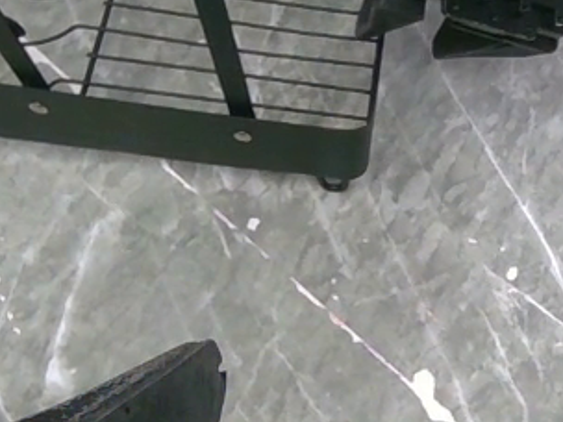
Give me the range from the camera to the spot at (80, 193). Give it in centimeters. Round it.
approximately 46 centimeters
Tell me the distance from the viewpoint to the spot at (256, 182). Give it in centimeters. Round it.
approximately 46 centimeters
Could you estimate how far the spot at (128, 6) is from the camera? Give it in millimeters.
approximately 513 millimeters
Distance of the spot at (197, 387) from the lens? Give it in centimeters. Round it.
approximately 14 centimeters
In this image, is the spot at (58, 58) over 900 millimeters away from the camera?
no
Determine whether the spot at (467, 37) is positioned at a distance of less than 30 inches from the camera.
yes
